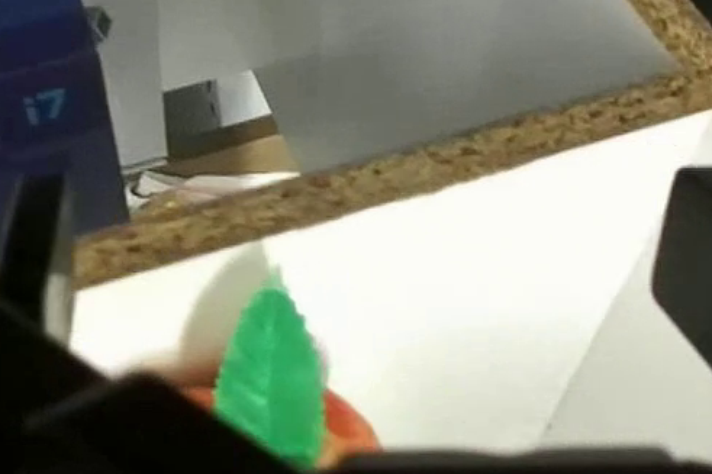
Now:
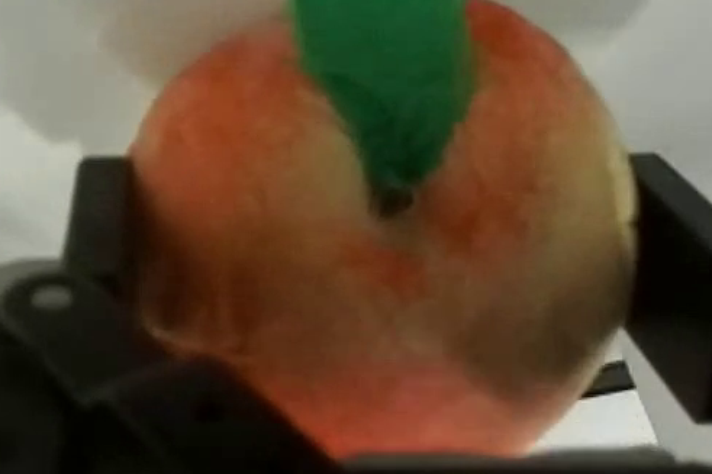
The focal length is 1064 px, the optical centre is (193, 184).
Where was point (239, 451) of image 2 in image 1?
on the gripper
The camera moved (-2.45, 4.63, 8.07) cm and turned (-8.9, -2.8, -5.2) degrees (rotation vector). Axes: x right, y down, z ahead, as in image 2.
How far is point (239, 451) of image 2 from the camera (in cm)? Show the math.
Same point in image 1: it moves with the camera, so can't triangulate
Depth: about 8.7 cm
